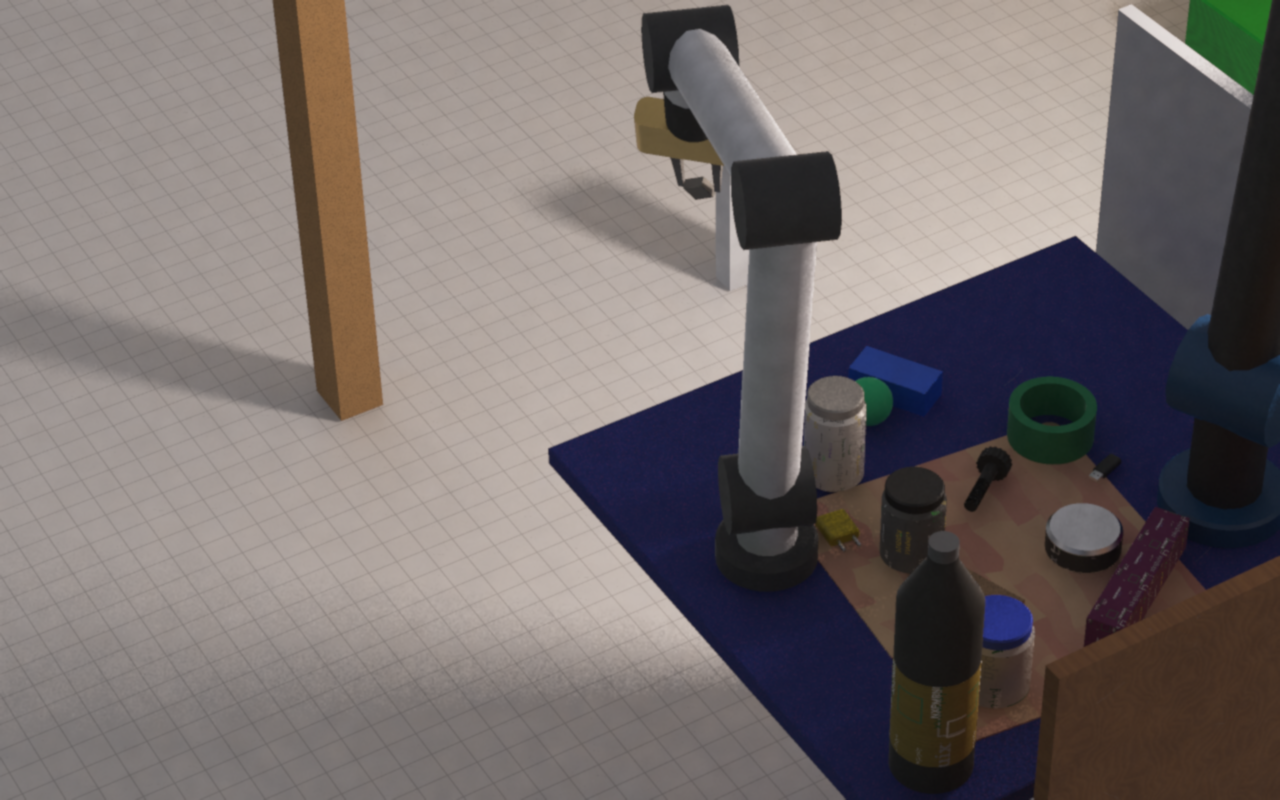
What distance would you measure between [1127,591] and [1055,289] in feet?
1.93

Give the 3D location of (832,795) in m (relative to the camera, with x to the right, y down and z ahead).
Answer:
(0.265, 0.545, 4.276)

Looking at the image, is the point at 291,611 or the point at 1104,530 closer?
the point at 1104,530

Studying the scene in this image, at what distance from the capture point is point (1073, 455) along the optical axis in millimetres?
3557

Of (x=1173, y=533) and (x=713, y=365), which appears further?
(x=713, y=365)

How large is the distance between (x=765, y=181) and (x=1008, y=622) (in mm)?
562

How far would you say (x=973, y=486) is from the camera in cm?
350.1

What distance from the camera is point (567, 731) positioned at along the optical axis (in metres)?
4.38

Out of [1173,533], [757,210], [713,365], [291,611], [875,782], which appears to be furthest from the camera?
[713,365]

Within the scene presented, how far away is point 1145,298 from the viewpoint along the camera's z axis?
3794mm

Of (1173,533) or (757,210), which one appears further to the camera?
(1173,533)

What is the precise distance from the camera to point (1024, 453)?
3.57m

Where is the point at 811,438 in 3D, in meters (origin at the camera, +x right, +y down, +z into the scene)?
(0.193, 0.043, 3.489)

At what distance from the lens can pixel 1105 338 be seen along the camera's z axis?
3.74m

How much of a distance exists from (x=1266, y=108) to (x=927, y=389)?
24.02 inches

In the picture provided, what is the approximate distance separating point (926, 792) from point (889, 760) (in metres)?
0.05

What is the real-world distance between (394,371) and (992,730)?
6.403ft

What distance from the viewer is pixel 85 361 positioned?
503.0cm

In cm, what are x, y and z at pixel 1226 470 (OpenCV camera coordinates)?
(64.4, 7.7, 341.2)

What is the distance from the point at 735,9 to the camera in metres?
5.79

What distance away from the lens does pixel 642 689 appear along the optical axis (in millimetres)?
4439

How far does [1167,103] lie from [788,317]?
800mm

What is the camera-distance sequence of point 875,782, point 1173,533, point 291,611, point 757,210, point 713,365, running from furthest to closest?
1. point 713,365
2. point 291,611
3. point 1173,533
4. point 875,782
5. point 757,210
